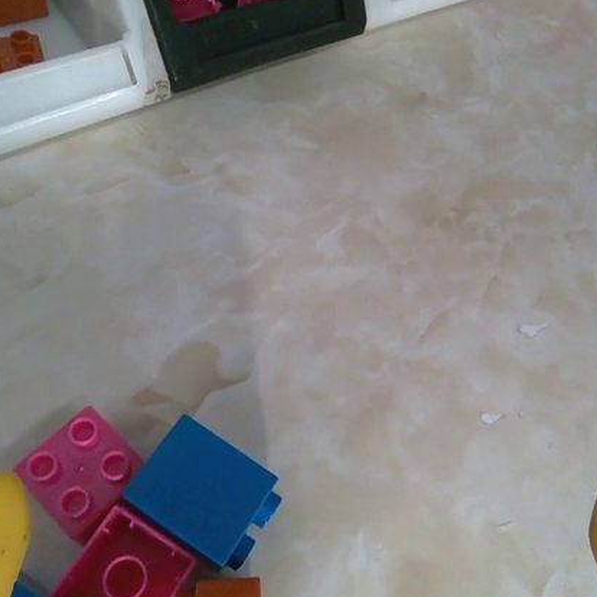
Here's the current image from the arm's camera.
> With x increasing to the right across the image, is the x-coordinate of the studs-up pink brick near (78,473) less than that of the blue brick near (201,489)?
yes
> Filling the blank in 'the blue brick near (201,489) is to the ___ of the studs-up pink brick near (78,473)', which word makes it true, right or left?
right
